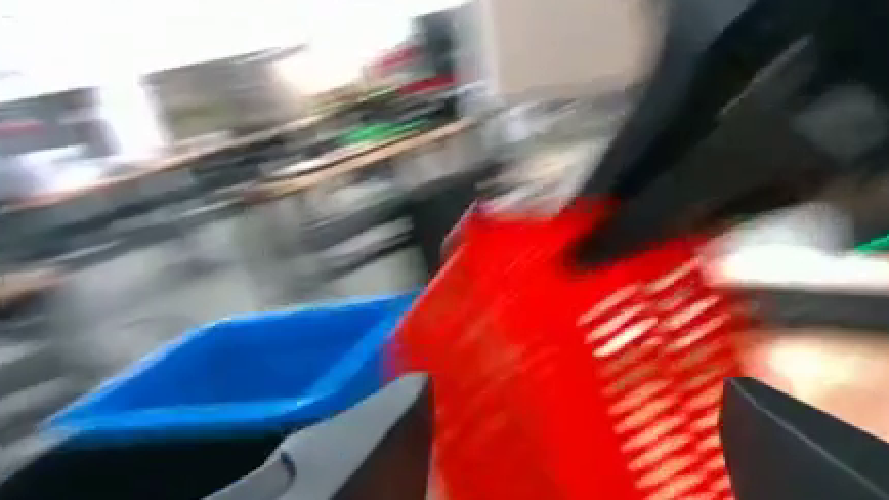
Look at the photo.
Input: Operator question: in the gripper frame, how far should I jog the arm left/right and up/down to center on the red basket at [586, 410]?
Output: 4mm to the right and 31mm down
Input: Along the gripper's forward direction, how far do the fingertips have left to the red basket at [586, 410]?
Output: 53mm
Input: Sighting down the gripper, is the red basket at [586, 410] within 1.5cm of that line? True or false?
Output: false
